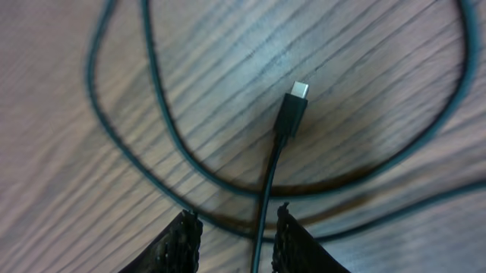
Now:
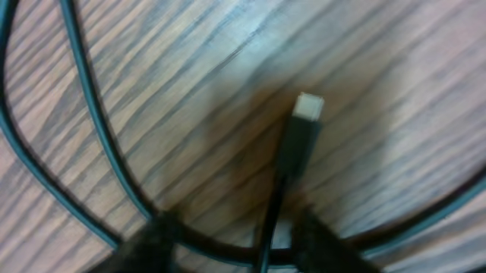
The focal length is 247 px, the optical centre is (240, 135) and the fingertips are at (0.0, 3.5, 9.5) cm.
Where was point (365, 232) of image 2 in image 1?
[333, 179]
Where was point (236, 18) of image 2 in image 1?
[252, 31]
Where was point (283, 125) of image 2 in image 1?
[283, 101]
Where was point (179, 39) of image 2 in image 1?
[214, 45]
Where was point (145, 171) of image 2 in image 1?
[188, 132]
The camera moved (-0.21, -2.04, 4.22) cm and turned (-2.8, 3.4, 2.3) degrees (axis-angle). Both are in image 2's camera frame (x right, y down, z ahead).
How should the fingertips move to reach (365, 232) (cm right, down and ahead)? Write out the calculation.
Match in image 1: (333, 179)
Lens distortion: small
With the camera's turn undone = (333, 179) rotated by (2.8, -3.4, -2.3) degrees = (317, 163)
Disparity in y = 163 - 232 = -69 px
Pixels from centre = 163 - 135 = 28 px
Depth = (focal length × move down - pixels from centre × move ahead) / disparity = (247 × (-2.04) - 28 × 4.22) / (-69) = (-503.88 - 118.16) / (-69) = -622.04 / (-69) = 9.0 cm
Right of the camera = (x - centre x) × depth / focal length = (365 - 240) × 9.0 / 247 = 4.6 cm
Down from the camera = (y - centre y) × depth / focal length = (232 - 135) × 9.0 / 247 = 3.5 cm
Offset = (right, down, depth) - fingertips = (4.6, 3.5, 9.0) - (0.0, 3.5, 9.5) = (4.6, 0.0, -0.5) cm
Between the fingers? maybe
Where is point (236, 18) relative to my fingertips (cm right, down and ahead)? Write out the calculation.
Match in image 1: (252, 31)
Lens distortion: small
With the camera's turn undone = (252, 31) rotated by (2.8, -3.4, -2.3) degrees = (233, 16)
Disparity in x = 233 - 236 = -3 px, too small to triangulate
Depth by eye ≈ 8.6 cm
Right of the camera = (x - centre x) × depth / focal length = (236 - 240) × 8.6 / 247 = -0.1 cm
Down from the camera = (y - centre y) × depth / focal length = (18 - 135) × 8.6 / 247 = -4.1 cm
Offset = (right, down, depth) - fingertips = (-0.1, -4.1, 8.6) - (0.0, 3.5, 9.5) = (-0.1, -7.6, -0.9) cm
Between the fingers? no
